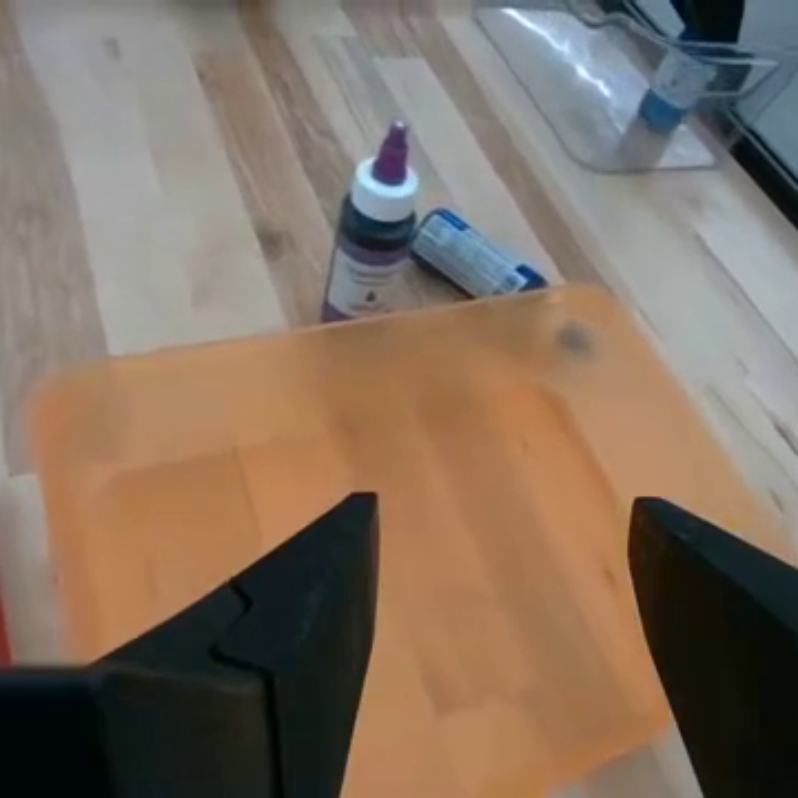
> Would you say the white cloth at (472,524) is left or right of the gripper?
Not in frame
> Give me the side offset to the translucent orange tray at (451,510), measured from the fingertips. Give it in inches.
Left: 0.2 inches
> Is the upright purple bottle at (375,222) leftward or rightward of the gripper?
Left
